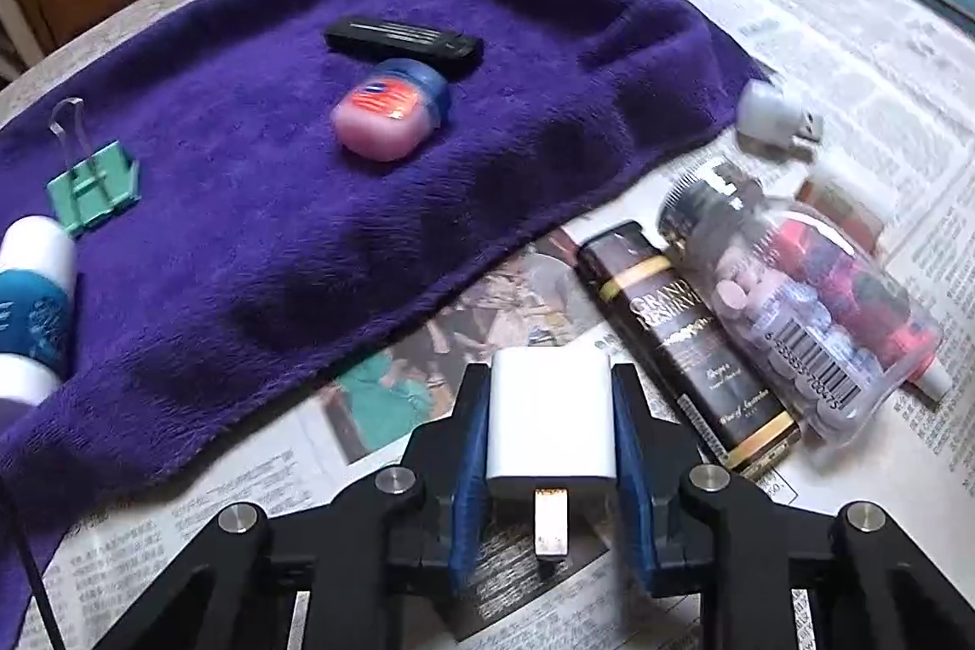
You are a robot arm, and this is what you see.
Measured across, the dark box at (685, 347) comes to two centimetres.
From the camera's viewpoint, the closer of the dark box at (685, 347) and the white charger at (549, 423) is the white charger.
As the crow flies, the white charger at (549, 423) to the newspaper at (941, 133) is twenty-five centimetres.
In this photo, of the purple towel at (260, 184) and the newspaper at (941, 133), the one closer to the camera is the purple towel.
